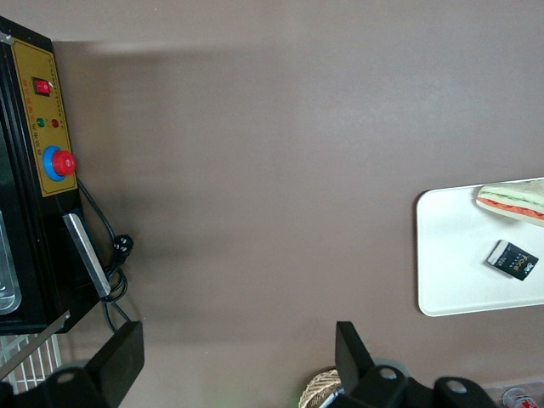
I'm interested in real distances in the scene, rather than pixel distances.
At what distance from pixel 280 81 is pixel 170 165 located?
24.5cm

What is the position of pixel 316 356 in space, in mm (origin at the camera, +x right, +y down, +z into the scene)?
(87, 305, 677)

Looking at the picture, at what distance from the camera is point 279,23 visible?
0.555m

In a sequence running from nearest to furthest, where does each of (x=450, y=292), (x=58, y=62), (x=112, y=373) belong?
(x=112, y=373) < (x=58, y=62) < (x=450, y=292)

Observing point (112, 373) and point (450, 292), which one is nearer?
point (112, 373)

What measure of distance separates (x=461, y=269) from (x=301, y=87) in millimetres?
466

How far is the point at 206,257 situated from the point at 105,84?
0.353m

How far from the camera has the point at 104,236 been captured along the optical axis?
0.612 m

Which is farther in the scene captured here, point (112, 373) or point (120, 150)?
point (120, 150)

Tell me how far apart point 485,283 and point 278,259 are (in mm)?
415

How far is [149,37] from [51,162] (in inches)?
10.20

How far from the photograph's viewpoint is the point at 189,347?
2.174 ft

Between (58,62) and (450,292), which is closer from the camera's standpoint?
(58,62)

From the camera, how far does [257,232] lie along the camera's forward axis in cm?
62.1

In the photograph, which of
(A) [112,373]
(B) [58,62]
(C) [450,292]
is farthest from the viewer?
(C) [450,292]

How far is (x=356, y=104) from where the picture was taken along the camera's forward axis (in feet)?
1.906

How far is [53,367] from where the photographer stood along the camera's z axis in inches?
25.98

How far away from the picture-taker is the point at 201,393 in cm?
68.3

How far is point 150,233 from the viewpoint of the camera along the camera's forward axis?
61.5 cm

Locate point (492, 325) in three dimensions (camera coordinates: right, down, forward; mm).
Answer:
(448, 239, 672)

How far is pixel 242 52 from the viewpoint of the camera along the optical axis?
0.562m

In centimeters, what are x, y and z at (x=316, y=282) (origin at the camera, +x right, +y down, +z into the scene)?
(8.3, 14.5, 64.5)

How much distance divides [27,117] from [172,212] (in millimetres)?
256
